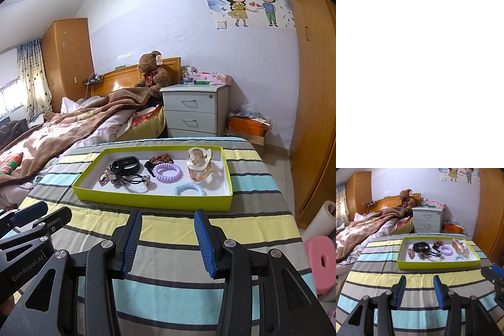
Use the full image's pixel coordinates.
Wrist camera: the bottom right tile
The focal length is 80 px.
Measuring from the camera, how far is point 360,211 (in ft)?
4.582

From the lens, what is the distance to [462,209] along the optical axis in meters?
1.099

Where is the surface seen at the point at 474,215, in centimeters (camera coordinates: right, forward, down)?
(95.2, 106.6, -66.1)

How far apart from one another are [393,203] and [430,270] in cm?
170.7

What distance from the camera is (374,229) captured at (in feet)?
2.347

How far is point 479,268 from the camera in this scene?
0.224m

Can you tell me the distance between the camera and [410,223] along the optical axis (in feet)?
3.453

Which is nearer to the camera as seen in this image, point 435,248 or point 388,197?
point 435,248

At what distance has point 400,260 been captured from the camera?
24.8cm

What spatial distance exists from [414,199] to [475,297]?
1513mm

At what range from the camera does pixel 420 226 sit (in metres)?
1.085

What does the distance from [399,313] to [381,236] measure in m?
0.617

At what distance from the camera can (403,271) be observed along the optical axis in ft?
0.739

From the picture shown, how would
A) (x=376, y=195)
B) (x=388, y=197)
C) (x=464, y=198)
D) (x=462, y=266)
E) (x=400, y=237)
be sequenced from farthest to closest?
(x=376, y=195), (x=388, y=197), (x=464, y=198), (x=400, y=237), (x=462, y=266)

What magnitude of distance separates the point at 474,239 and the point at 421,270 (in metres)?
1.338

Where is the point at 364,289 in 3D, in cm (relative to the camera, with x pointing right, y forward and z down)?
(-15.7, 16.6, 10.2)

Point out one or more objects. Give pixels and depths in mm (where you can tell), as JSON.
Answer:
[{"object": "pink rhinestone clip", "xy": [411, 253], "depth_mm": 284}, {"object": "lime-green tray", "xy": [433, 265], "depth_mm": 219}, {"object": "dark beaded bracelet", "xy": [437, 244]}, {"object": "grey nightstand", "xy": [427, 219], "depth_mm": 991}, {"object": "black smart band", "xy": [421, 245]}, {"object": "striped cloth", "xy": [381, 278], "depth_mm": 202}]

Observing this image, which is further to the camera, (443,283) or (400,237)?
(400,237)
